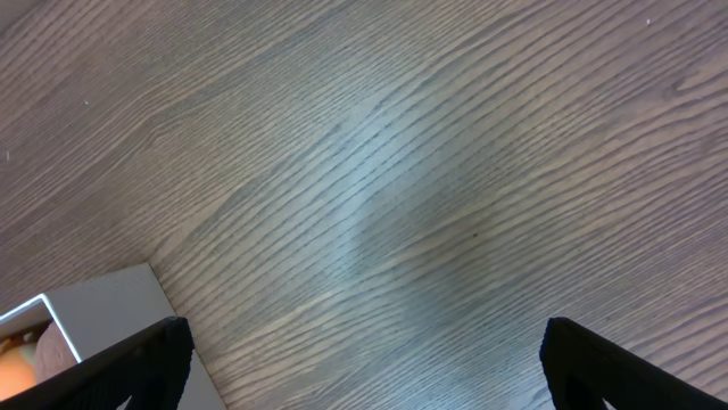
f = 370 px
**Question:** What's the camera depth reading for the spot at pixel 279,186? Measure in cm.
**Answer:** around 33.0 centimetres

**Question:** how far away is the spot at pixel 513,65 from the camera in this shot
Measure in cm.
**Answer:** around 30.3 centimetres

**Question:** Using depth, how far is the spot at pixel 621,107 from the spot at pixel 307,376? Measure in cm.
**Answer:** around 35.1 centimetres

**Question:** Could you estimate how far the spot at pixel 257,126 is from the camera? Measure in cm.
**Answer:** around 33.0 centimetres

